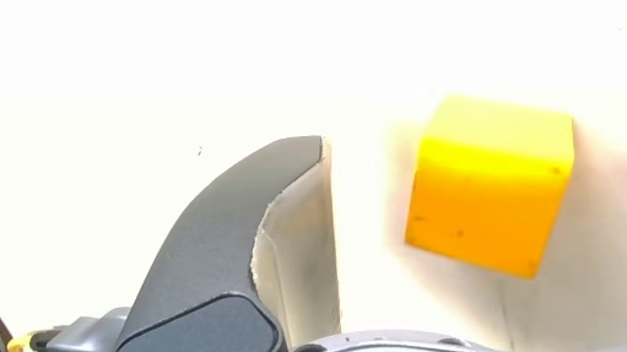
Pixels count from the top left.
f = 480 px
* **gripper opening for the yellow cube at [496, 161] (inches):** 1.5
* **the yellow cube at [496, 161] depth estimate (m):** 0.129
